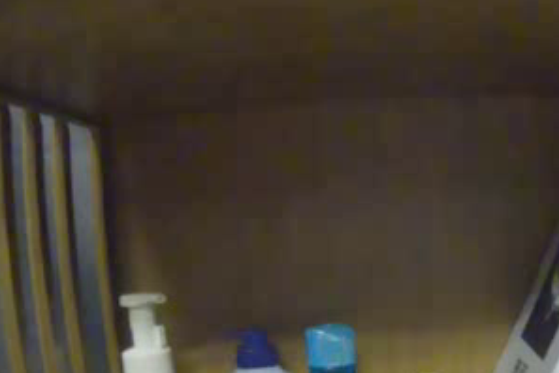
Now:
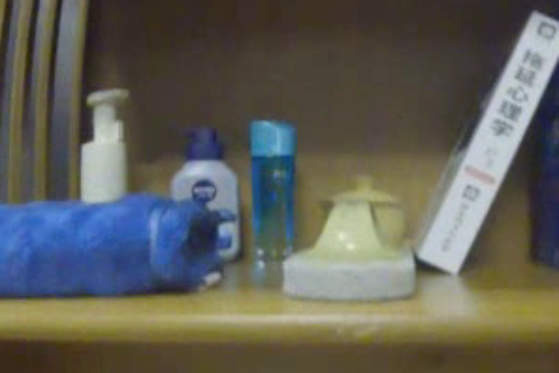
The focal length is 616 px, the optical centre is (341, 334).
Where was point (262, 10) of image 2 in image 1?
[299, 159]
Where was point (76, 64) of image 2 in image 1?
[96, 236]
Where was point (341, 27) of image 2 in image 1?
[390, 177]
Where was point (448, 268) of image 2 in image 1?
out of view
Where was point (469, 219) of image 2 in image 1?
out of view
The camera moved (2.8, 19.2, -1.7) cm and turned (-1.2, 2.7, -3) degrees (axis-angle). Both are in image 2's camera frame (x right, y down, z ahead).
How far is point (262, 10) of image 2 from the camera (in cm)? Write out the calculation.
Same point in image 1: (299, 159)
Lens distortion: too large to triangulate
Depth ≈ 56.5 cm
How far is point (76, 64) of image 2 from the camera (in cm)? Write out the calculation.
Same point in image 1: (96, 236)
Lens distortion: too large to triangulate
Depth ≈ 54.0 cm
